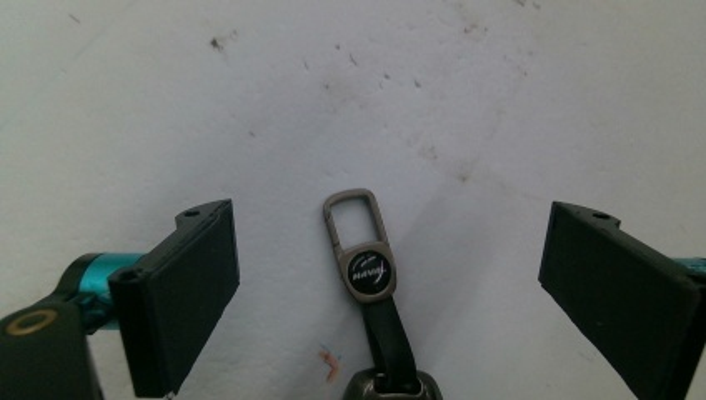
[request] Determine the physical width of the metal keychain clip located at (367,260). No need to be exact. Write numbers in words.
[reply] two centimetres
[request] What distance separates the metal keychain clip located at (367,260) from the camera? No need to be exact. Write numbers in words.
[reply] thirteen centimetres
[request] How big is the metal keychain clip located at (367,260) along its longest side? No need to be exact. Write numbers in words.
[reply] four centimetres
